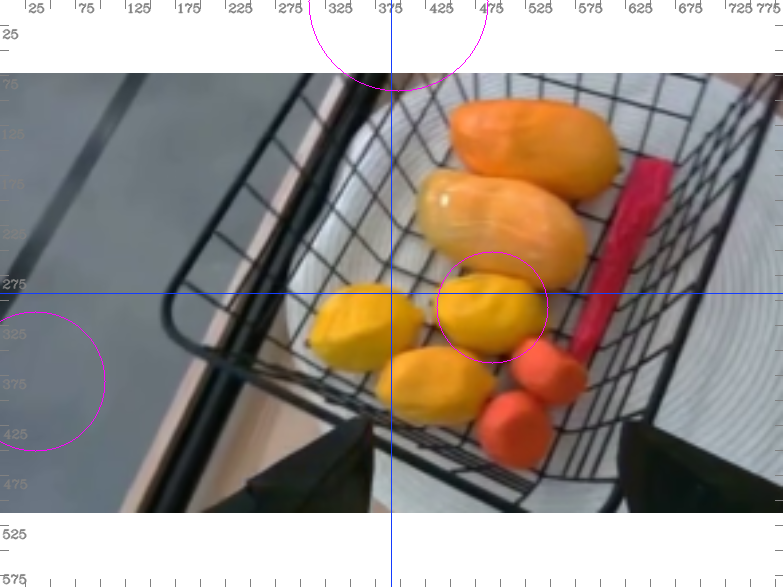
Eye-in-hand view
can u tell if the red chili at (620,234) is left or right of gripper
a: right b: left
a
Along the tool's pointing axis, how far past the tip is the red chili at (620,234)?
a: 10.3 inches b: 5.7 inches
a
